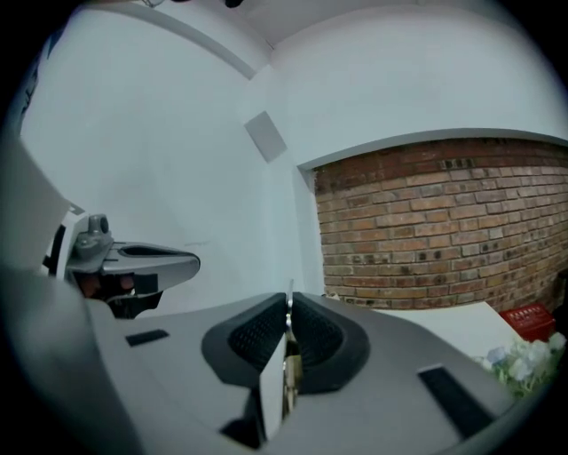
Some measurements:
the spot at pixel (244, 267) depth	523 millimetres
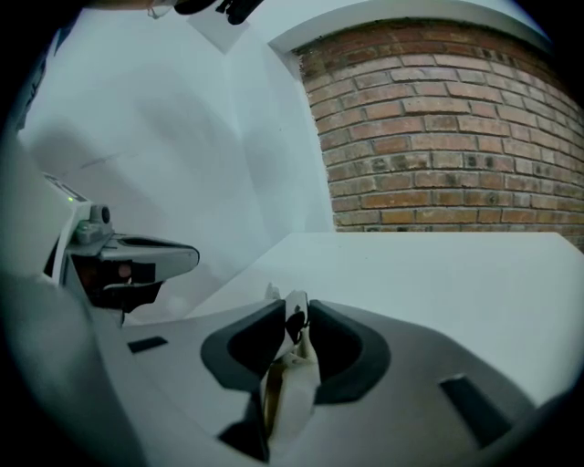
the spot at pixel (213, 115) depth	291 millimetres
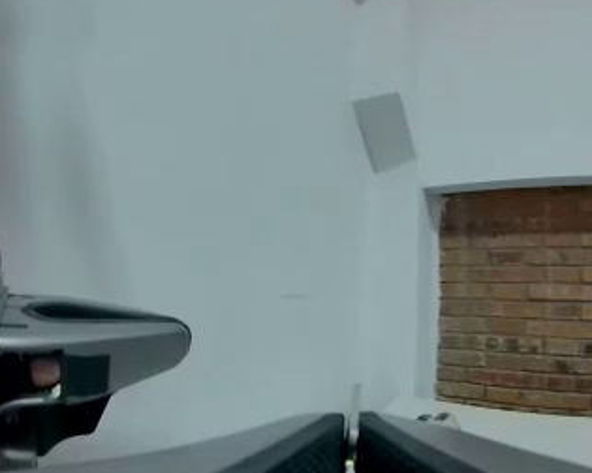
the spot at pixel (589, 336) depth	560 millimetres
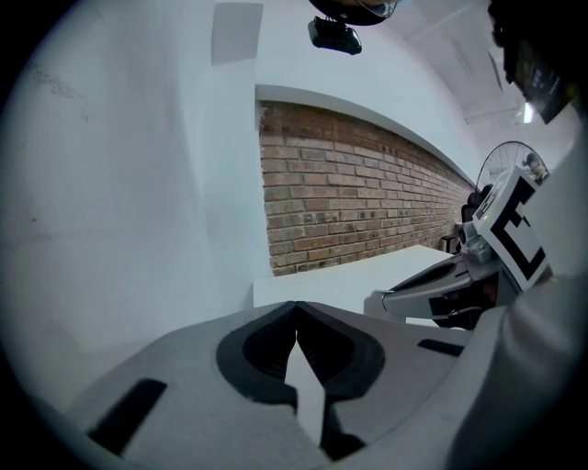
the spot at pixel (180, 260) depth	198 millimetres
